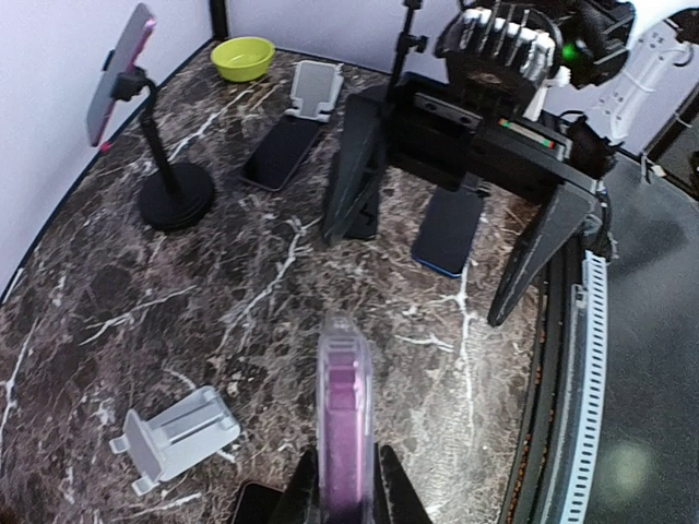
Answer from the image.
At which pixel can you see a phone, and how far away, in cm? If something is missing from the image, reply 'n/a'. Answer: (344, 416), 7 cm
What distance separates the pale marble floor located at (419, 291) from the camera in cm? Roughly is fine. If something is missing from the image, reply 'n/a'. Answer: n/a
